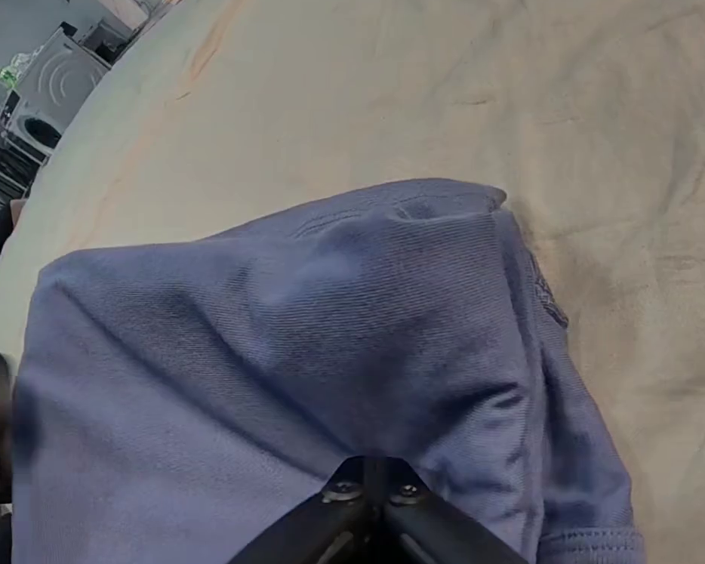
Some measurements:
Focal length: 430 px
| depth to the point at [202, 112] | 317 millimetres |
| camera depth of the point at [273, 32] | 315 millimetres |
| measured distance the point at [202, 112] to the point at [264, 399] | 271 millimetres |
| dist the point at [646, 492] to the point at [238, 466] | 120 millimetres |
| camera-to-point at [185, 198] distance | 260 millimetres |
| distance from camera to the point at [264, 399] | 129 millimetres |
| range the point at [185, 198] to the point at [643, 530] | 278 millimetres |
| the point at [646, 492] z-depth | 73 millimetres |
